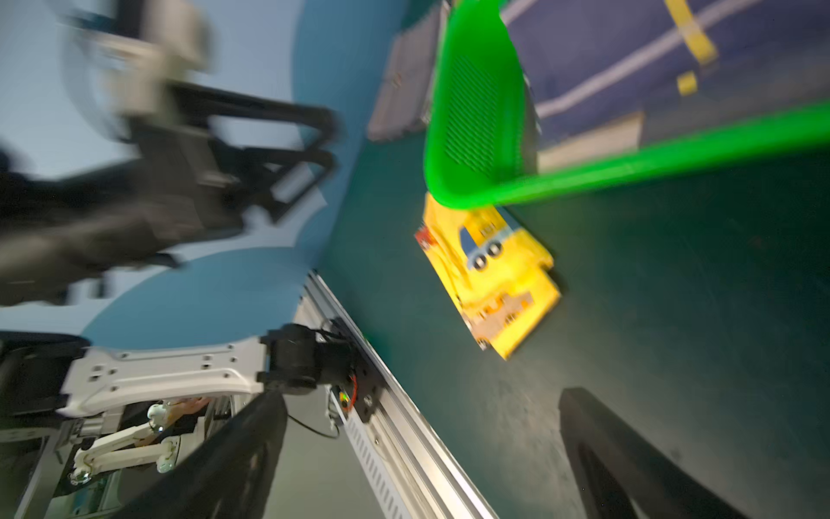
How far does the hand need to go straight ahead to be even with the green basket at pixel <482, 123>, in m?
It's 0.336 m.
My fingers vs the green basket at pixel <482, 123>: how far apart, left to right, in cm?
My estimate is 8.5 cm to the right.
